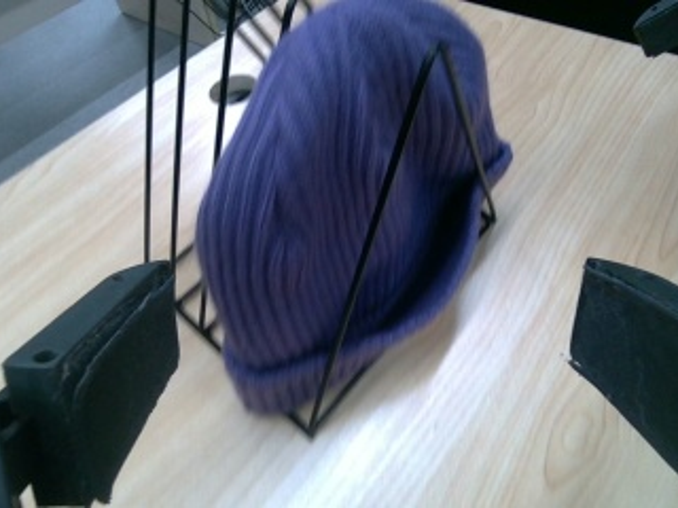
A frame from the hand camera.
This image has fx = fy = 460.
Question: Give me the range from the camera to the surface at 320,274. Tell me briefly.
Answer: From the lens, the surface at 320,274 is about 19 centimeters away.

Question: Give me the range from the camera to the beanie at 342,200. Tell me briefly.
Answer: From the lens, the beanie at 342,200 is about 18 centimeters away.

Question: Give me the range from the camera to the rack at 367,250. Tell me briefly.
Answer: From the lens, the rack at 367,250 is about 18 centimeters away.

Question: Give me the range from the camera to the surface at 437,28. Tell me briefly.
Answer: From the lens, the surface at 437,28 is about 19 centimeters away.

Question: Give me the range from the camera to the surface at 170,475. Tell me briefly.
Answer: From the lens, the surface at 170,475 is about 24 centimeters away.

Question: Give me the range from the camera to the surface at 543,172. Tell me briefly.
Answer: From the lens, the surface at 543,172 is about 35 centimeters away.

